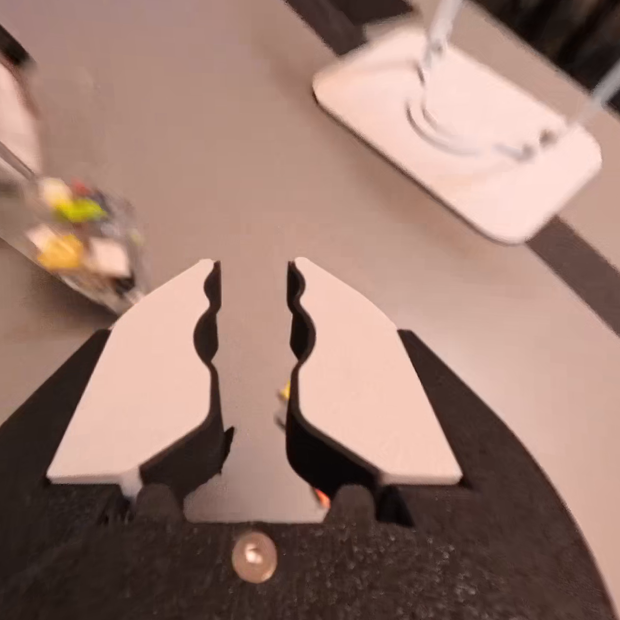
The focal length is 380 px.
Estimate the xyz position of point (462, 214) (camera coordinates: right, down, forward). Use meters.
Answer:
(0.114, -0.075, 0.310)

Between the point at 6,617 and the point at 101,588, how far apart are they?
0.011 m

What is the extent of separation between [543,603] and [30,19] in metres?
0.515

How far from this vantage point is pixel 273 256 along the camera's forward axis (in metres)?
0.267

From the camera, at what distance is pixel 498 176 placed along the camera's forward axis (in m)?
0.333

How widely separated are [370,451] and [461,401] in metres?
0.024

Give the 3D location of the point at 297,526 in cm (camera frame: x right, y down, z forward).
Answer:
(-0.2, 3.0, 5.5)

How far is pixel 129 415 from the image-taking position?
6.9 centimetres

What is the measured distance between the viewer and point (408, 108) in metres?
0.344

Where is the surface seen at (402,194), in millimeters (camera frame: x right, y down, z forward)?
(71, -94, 312)

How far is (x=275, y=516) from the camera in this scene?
20.5 centimetres

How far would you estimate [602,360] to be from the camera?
0.931 feet

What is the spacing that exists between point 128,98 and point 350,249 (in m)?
0.233

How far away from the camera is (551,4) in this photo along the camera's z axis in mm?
1607

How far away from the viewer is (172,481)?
0.068 m

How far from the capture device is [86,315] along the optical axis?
223 millimetres

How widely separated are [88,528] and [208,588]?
21mm
